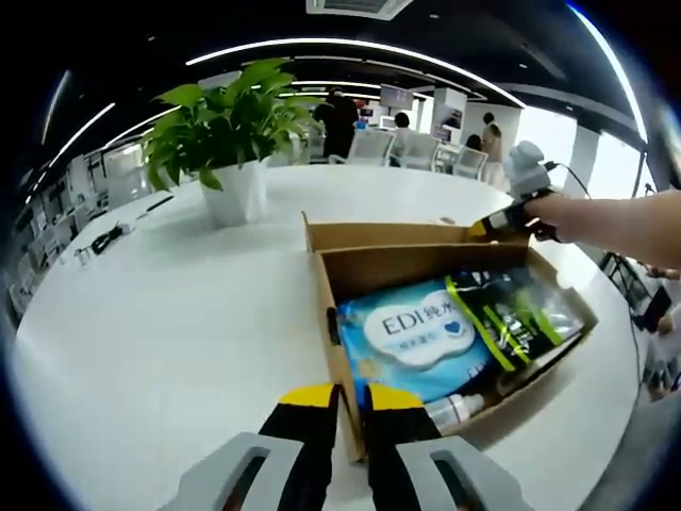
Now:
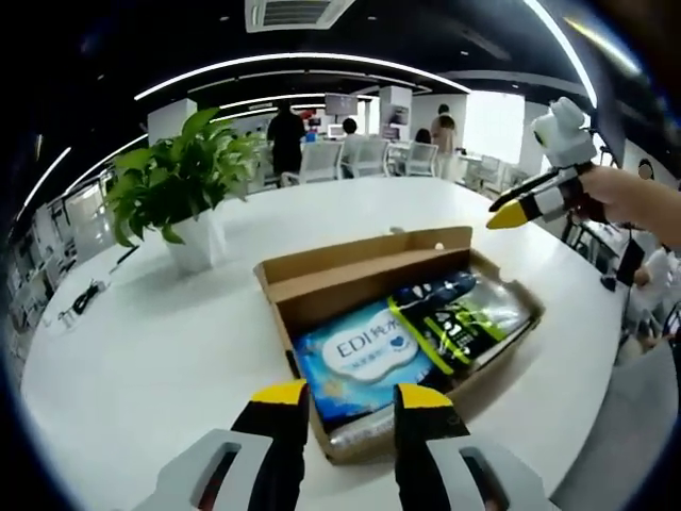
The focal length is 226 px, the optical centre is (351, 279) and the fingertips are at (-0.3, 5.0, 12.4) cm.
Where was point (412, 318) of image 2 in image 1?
[470, 303]
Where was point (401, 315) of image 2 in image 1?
[459, 298]
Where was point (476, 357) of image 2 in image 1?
[535, 357]
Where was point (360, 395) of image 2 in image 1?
[402, 383]
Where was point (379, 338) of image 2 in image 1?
[432, 319]
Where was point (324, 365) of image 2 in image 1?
[364, 340]
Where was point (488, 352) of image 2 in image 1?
[547, 356]
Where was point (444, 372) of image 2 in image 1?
[504, 368]
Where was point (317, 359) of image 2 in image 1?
[357, 332]
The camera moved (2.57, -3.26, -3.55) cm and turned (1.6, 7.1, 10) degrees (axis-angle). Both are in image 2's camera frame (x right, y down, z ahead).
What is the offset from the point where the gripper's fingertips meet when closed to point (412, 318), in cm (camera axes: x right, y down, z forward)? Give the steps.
In image 1: (470, 303)
Lens distortion: too large to triangulate
Depth ≈ 24.5 cm
Right of the camera ≈ 6.8 cm
Down from the camera ≈ 4.4 cm
From the fingertips = (right, down, depth) - fingertips = (6.8, 4.4, 24.5) - (-0.3, 5.0, 12.4) = (7.1, -0.6, 12.1) cm
Between the fingers? no
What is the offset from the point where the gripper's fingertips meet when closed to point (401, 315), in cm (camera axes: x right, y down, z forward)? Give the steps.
In image 1: (459, 298)
Lens distortion: too large to triangulate
Depth ≈ 24.9 cm
Right of the camera ≈ 5.7 cm
Down from the camera ≈ 4.1 cm
From the fingertips = (right, down, depth) - fingertips = (5.7, 4.1, 24.9) - (-0.3, 5.0, 12.4) = (6.0, -0.9, 12.5) cm
Between the fingers? no
